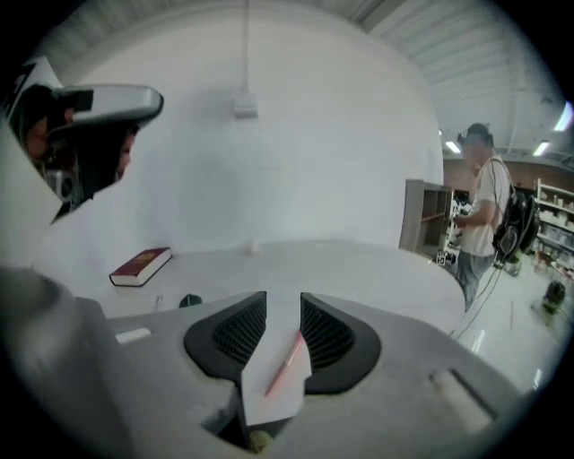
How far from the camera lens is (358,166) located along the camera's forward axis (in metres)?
0.620

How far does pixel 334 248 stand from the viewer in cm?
51.2

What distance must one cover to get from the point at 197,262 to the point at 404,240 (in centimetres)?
130.4

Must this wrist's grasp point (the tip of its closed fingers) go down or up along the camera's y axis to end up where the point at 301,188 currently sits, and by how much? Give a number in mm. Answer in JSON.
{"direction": "up", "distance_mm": 214}

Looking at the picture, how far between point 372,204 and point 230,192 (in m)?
0.747

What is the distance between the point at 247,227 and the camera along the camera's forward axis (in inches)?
21.60

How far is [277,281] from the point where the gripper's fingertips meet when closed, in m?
0.259

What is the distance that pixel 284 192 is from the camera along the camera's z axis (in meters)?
0.554

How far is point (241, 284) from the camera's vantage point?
33.2 centimetres

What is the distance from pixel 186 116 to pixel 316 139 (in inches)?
21.65

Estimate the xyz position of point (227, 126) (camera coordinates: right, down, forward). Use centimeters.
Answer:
(-22.1, -38.1, 42.9)

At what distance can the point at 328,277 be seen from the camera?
35.4cm

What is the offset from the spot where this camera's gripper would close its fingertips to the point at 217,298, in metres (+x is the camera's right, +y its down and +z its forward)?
(-0.152, 0.119, 0.172)

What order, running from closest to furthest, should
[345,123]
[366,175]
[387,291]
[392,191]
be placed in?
[387,291] → [345,123] → [366,175] → [392,191]

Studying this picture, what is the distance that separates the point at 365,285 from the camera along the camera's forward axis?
30.5 cm

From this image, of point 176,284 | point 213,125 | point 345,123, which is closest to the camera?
point 176,284

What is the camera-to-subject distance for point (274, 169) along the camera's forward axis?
1.709ft

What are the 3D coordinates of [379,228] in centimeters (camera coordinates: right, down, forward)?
(60.7, 1.3, 76.7)

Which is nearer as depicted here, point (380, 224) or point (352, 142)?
point (352, 142)

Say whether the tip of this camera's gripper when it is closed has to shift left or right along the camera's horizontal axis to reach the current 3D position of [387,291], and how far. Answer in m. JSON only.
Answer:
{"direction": "right", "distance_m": 0.259}

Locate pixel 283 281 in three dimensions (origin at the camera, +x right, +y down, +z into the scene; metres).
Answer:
(-0.003, 0.148, 0.342)

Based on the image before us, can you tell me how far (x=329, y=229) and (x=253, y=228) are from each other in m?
0.369

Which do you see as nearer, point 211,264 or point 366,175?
point 211,264

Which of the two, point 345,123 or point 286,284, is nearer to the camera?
point 286,284

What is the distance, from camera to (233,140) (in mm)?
450

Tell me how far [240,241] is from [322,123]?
64.4 cm

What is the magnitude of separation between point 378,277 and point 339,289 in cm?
13.2
